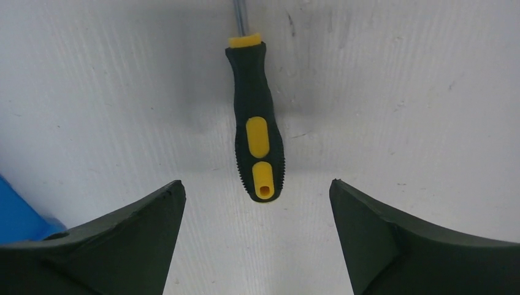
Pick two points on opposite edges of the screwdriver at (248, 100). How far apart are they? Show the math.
Actual size ≈ 2.1 cm
Edge pixels: (234, 102), (271, 99)
Size in the image = sqrt((271 - 234)^2 + (102 - 99)^2) = 37 px
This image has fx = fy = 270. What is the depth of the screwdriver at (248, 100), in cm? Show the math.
Depth = focal length * actual size / size in the image = 270 * 2.1 / 37 = 15.3 cm
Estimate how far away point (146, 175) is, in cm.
19.3
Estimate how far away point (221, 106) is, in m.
0.166
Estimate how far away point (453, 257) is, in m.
0.053
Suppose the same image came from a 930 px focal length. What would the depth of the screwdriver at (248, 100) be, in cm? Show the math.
Depth = focal length * actual size / size in the image = 930 * 2.1 / 37 = 52.8 cm
